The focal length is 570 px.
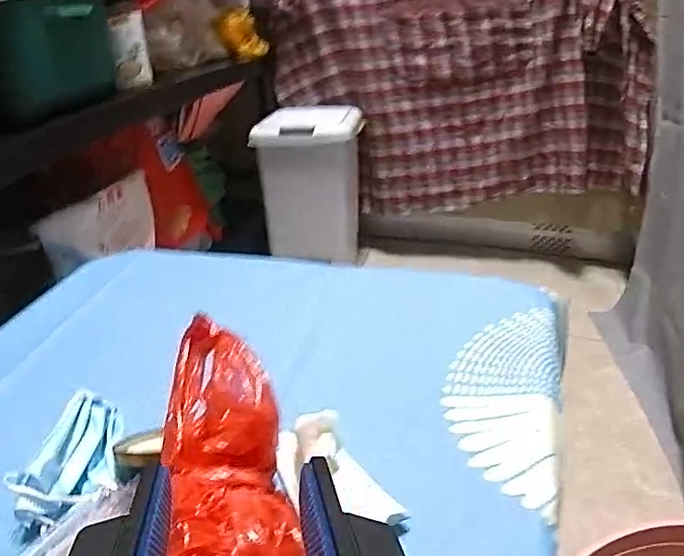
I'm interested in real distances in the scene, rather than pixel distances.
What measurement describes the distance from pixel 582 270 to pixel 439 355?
97.9cm

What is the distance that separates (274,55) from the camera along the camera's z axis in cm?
118.3

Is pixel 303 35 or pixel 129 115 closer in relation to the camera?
pixel 129 115

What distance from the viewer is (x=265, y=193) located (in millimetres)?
1087

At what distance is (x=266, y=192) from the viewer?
108.4 centimetres

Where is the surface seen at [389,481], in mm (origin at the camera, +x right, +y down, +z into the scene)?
(29, 111, 299)

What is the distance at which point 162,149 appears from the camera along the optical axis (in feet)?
3.017

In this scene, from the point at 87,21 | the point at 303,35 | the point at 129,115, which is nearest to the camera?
the point at 87,21

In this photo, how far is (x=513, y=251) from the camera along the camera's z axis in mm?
1331

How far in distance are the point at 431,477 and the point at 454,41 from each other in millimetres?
1007

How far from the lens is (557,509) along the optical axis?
0.274 m

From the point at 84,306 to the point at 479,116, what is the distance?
0.922m

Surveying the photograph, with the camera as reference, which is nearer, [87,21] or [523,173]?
[87,21]

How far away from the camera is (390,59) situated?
1133 millimetres

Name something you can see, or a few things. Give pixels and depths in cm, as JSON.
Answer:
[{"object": "white lidded bin", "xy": [309, 179], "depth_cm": 106.7}, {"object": "red bag", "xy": [224, 491], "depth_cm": 21.1}]

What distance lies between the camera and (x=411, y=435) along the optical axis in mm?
333

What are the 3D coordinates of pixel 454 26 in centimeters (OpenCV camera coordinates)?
(24.9, -51.7, 107.4)

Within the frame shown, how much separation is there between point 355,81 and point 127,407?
0.974 m
